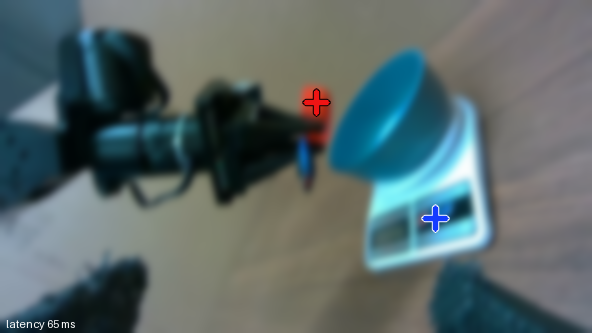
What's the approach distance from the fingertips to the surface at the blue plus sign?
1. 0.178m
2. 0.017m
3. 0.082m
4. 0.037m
1. 0.178m
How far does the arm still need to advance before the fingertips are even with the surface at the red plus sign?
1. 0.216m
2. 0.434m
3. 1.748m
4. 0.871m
1. 0.216m
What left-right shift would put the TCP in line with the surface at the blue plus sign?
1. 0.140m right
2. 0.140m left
1. 0.140m right
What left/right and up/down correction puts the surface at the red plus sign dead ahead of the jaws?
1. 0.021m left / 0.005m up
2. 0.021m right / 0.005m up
2. 0.021m right / 0.005m up
